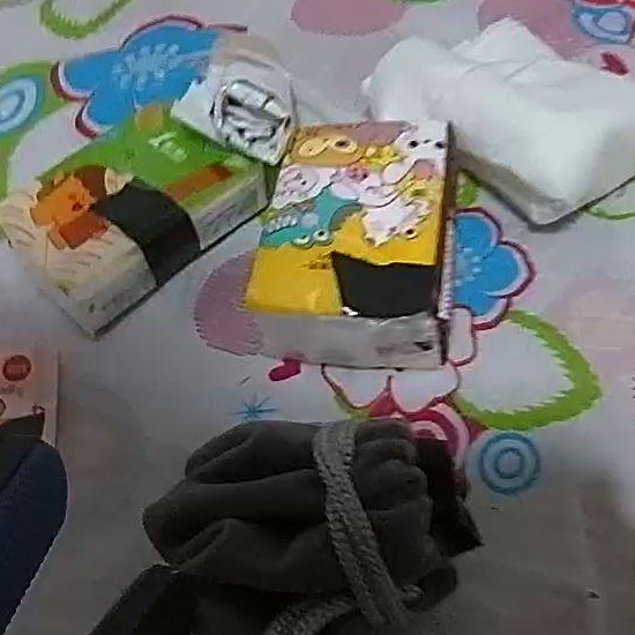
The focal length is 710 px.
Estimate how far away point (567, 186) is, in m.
0.192
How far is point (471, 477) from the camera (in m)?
0.159
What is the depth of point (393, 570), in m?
0.116
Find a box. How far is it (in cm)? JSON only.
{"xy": [348, 281], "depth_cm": 17.3}
